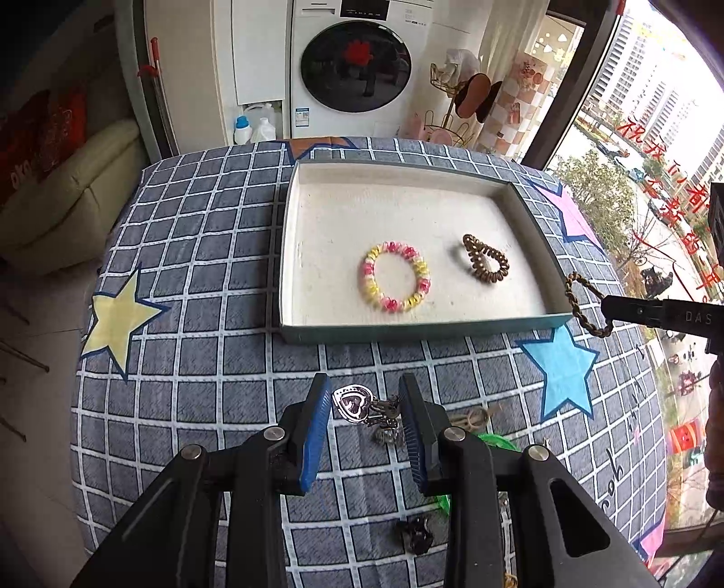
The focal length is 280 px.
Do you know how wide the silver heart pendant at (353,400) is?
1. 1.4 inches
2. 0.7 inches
2
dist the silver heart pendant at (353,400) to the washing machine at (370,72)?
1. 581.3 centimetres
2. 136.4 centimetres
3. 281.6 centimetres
2
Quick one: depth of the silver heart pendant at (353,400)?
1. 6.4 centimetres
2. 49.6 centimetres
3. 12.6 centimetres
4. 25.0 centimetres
3
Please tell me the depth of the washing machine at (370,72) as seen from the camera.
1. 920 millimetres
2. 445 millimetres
1
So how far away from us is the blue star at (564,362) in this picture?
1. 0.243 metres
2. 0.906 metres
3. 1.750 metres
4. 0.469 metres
1
